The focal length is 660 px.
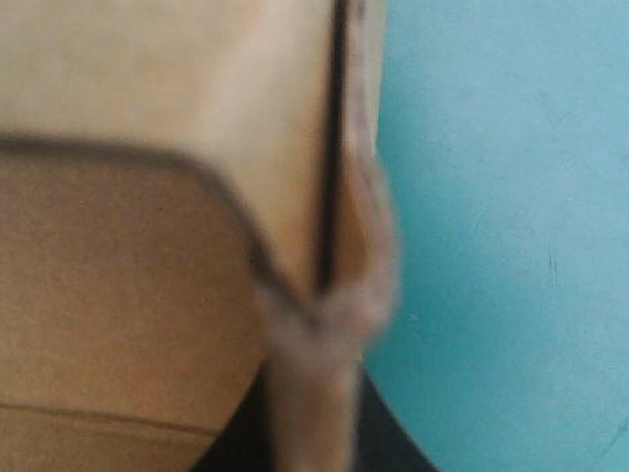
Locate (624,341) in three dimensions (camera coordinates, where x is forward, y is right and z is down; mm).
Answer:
(201, 92, 31)

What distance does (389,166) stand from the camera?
20.8 centimetres

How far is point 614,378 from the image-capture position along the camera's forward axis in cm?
20.2

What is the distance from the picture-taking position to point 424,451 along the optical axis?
214 mm

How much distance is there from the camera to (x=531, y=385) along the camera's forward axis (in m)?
0.207

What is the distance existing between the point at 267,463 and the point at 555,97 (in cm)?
15.4

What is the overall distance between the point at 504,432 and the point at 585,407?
0.082 ft

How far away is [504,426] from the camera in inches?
8.23

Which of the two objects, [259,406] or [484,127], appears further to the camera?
[484,127]

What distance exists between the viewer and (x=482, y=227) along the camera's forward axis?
0.673 feet

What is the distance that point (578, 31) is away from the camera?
19.6 cm

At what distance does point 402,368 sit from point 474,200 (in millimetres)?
58

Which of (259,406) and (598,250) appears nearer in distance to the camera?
(259,406)

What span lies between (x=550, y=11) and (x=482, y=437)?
13.0 cm

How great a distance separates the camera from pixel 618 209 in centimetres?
19.8

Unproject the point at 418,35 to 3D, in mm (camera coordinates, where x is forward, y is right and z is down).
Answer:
(204, 32, -61)

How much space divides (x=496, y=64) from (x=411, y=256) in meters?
0.063

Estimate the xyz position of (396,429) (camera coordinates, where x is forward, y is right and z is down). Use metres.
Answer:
(0.095, 0.012, 0.027)

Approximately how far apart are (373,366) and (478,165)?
0.234 feet

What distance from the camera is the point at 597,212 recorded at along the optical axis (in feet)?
0.654

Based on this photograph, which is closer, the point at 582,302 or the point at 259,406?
the point at 259,406
